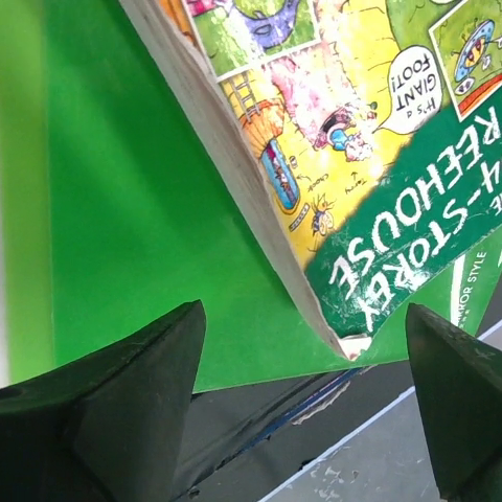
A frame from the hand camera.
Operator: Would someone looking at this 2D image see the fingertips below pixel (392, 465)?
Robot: no
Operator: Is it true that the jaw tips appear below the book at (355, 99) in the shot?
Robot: yes
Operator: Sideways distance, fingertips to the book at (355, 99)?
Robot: 0.017m to the right
